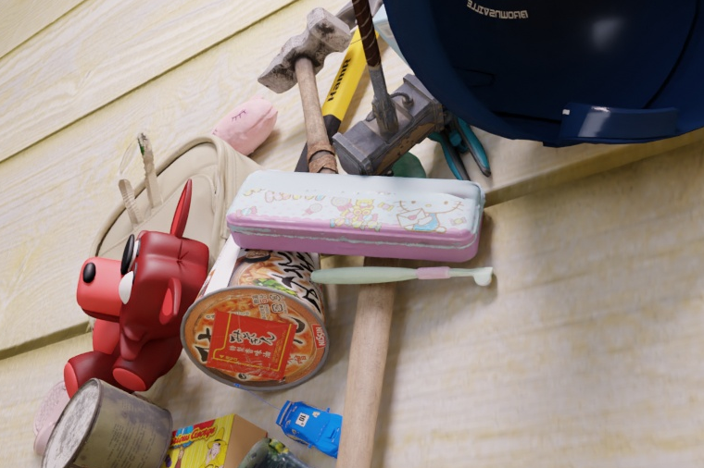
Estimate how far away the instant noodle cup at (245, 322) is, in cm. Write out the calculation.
Edges: (231, 237), (231, 386)
True size ≈ 13.2 cm
Apparent size = 386 − 237 = 149 px
Focal length ≈ 850 px
Distance = focal length × true size ÷ apparent size = 850 × 13.2 ÷ 149 = 75.3 cm
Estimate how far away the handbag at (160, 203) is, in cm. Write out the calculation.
Edges: (89, 258), (260, 165)
True size ≈ 21.3 cm
Apparent size = √((260 − 89)² + (258 − 165)²) = 195 px
Distance = focal length × true size ÷ apparent size = 850 × 21.3 ÷ 195 = 92.8 cm
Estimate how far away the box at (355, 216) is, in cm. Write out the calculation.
Edges: (229, 205), (481, 223)
True size ≈ 21.1 cm
Apparent size = √((481 − 229)² + (223 − 205)²) = 253 px
Distance = focal length × true size ÷ apparent size = 850 × 21.1 ÷ 253 = 70.9 cm
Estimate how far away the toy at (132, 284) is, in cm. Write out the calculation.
Edges: (188, 180), (118, 388)
True size ≈ 20.8 cm
Apparent size = √((188 − 118)² + (388 − 180)²) = 219 px
Distance = focal length × true size ÷ apparent size = 850 × 20.8 ÷ 219 = 80.7 cm
